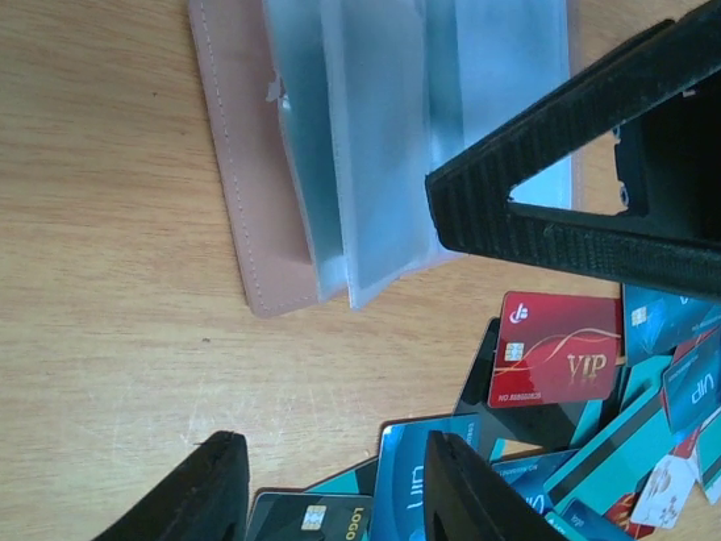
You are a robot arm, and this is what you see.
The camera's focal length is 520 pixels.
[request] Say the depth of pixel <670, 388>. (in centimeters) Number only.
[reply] 29.9
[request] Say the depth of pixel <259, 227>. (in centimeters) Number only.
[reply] 17.4
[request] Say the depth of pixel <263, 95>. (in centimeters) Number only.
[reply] 16.6
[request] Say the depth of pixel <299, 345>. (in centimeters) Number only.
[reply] 19.0
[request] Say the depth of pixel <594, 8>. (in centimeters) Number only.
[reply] 22.4
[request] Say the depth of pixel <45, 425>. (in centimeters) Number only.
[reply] 15.3
